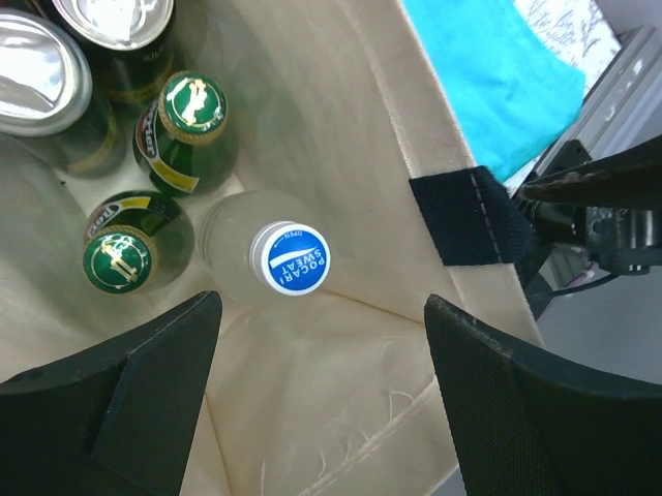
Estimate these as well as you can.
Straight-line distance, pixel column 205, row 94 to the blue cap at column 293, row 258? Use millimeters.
Approx. 76mm

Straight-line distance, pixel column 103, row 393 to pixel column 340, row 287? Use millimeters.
Approx. 207mm

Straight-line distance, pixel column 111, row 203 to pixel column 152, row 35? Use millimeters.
Approx. 92mm

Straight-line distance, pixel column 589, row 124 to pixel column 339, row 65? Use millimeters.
Approx. 467mm

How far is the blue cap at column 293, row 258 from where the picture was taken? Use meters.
Approx. 0.163m

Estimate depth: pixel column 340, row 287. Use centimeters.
Approx. 27.4cm

